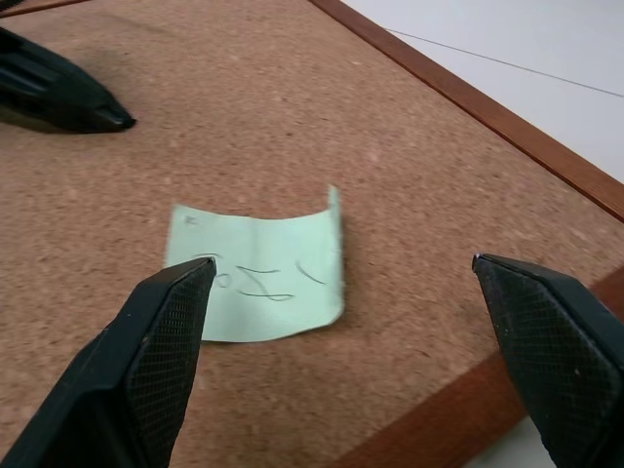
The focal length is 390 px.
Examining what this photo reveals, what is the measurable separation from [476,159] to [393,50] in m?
0.103

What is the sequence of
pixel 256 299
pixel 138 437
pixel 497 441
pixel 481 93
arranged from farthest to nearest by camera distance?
pixel 481 93
pixel 256 299
pixel 497 441
pixel 138 437

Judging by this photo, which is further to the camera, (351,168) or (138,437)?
(351,168)

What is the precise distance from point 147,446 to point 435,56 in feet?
0.876

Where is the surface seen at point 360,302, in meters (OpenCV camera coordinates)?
(0.019, 0.023, 0.132)

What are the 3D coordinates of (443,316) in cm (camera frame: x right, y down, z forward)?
(4.6, 2.8, 12.8)

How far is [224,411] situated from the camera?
110 mm

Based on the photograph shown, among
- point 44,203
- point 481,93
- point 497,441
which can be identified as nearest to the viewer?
point 497,441

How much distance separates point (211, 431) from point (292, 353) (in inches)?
1.25

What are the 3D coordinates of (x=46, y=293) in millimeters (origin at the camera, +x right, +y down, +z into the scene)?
(-92, 21, 135)

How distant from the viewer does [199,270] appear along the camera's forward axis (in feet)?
0.311

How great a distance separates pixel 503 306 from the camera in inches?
3.54

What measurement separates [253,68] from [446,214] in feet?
0.476

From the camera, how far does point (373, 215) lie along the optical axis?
0.512 ft

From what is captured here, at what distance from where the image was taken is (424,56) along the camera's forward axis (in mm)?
232

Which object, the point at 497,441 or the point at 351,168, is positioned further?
the point at 351,168

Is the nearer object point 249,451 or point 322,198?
point 249,451

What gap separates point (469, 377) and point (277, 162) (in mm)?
116

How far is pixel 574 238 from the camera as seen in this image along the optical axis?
0.148 metres

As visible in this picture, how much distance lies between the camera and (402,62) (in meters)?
0.229

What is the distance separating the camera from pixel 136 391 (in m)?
0.060

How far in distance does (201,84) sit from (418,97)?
12.2cm

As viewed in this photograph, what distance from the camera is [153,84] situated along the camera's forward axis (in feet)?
0.718
